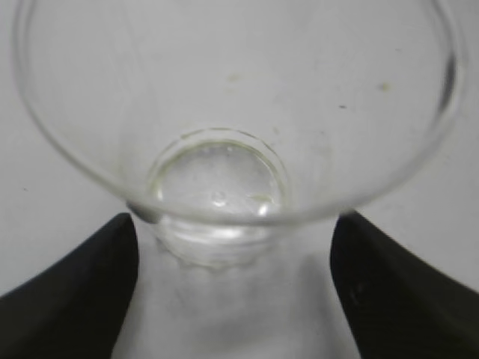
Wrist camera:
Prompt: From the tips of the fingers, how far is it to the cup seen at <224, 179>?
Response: 3.5 cm.

